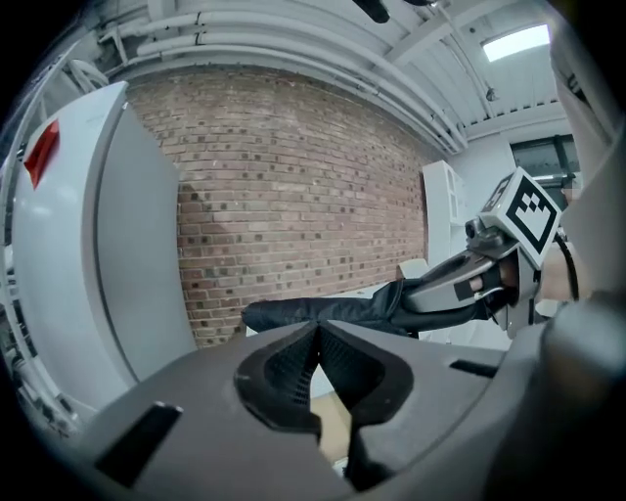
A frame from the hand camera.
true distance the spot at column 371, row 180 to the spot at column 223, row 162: 1078 millimeters.
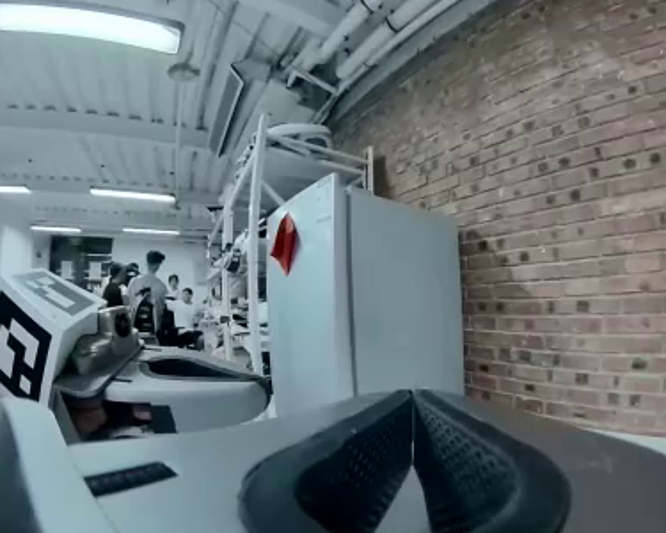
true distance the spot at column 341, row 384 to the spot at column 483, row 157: 958 millimeters.
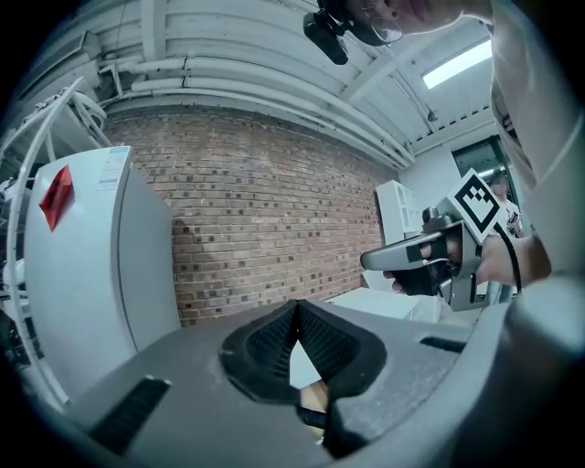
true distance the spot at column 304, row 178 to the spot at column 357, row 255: 974 millimeters.
